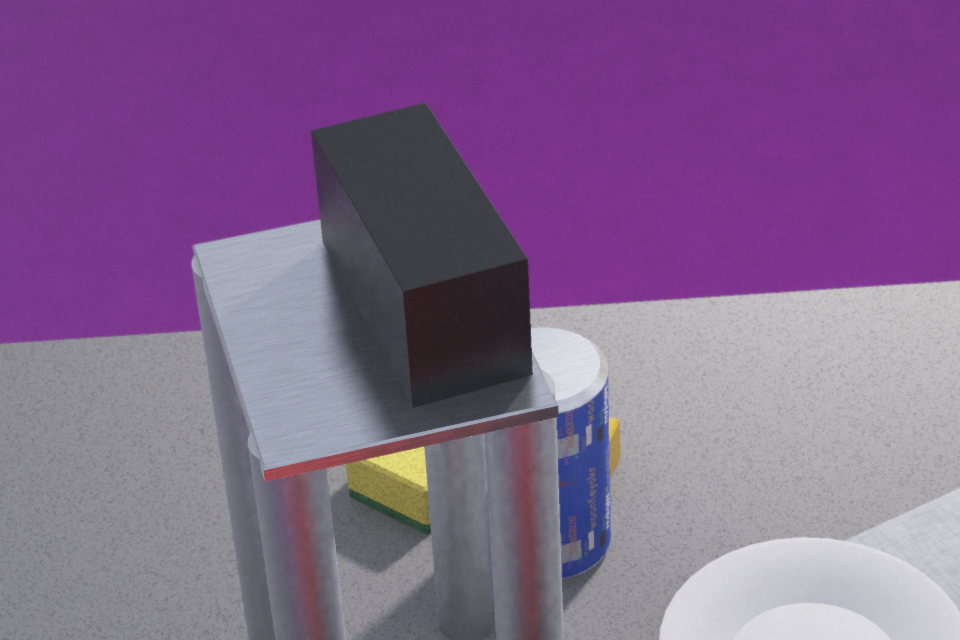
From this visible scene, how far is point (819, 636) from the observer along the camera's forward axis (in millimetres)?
1196

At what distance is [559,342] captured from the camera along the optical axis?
1.200 metres

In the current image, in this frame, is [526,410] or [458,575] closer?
[526,410]

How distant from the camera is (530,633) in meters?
1.035

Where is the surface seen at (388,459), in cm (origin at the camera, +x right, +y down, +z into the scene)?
(-4.9, 7.4, 127.0)

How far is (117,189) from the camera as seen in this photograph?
2959 mm

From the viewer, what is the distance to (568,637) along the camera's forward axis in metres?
1.209

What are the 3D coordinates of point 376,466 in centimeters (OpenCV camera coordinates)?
(-5.5, 7.8, 126.7)

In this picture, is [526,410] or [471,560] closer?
[526,410]

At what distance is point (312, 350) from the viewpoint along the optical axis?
991 millimetres

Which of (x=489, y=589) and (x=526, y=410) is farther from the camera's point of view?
(x=489, y=589)

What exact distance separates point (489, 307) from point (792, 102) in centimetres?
215.3

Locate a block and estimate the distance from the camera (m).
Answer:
(423, 254), 0.940 m

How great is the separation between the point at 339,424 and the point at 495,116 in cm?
211.6

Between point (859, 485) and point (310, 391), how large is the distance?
42.2 cm

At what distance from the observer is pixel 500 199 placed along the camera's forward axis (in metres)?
2.906

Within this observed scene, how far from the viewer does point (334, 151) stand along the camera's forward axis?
99.8cm

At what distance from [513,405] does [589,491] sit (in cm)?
25.9
